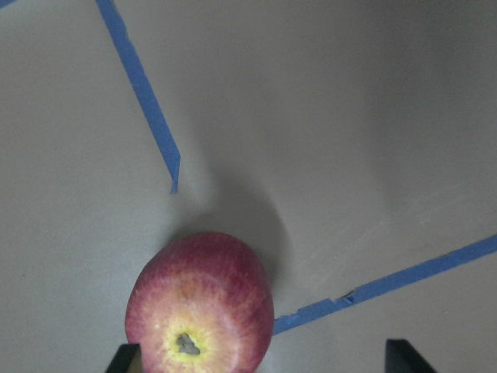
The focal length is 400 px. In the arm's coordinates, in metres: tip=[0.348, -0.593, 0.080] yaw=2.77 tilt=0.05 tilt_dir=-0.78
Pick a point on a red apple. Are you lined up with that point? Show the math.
Red apple: at (199, 318)
Spot straight below the gripper: (259, 330)
Error right in the picture ~ -0.026 m
Error up in the picture ~ 0.008 m
Picture right, in the arm's axes = (cos(yaw), sin(yaw)) = (cos(2.77), sin(2.77)) = (-0.932, 0.363)
Picture up, in the arm's axes = (-sin(yaw), cos(yaw)) = (-0.363, -0.932)
Move = error right * picture right + error up * picture up = -0.026 * (-0.932, 0.363) + 0.008 * (-0.363, -0.932) = (0.021, -0.017) m
New position = tip + move = (0.348, -0.593) + (0.021, -0.017) = (0.369, -0.610) m
Length of the move = sqrt(0.021**2 + (-0.017)**2) = 0.027 m
Lined up (within 0.02 m)? 0.027 >= 0.02, so no
